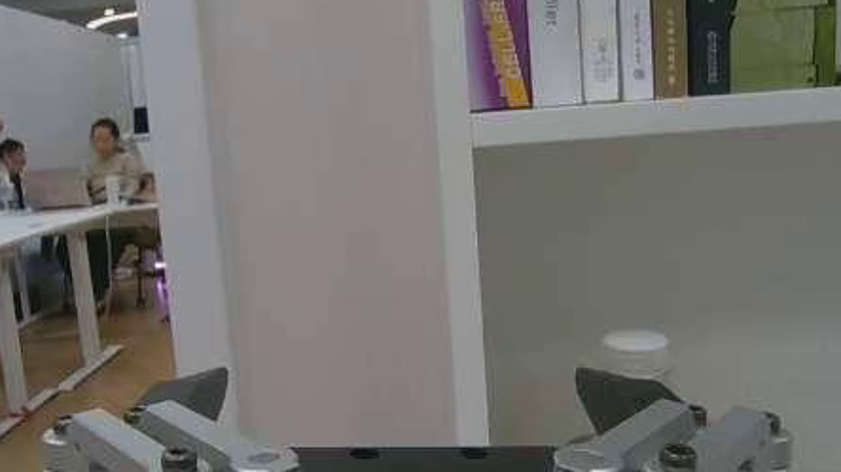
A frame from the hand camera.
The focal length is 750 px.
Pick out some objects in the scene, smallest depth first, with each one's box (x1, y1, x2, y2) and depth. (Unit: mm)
white bottle: [599, 330, 674, 387], 439 mm
laptop: [23, 169, 91, 210], 3971 mm

